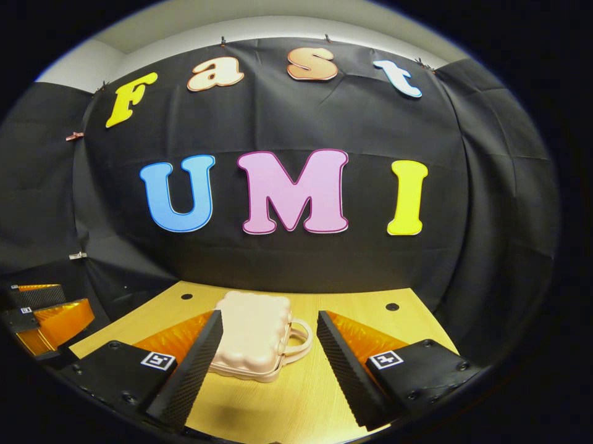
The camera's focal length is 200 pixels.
Looking at the black cloth wall at pixel (270, 265) and the point at (247, 373), the one further back is the black cloth wall at pixel (270, 265).
The depth at the point at (149, 290) is seventy-one centimetres.
The distance from the camera to the point at (194, 279) is seventy-nine centimetres.
The camera is separated from the point at (306, 309) by sixty-nine centimetres.
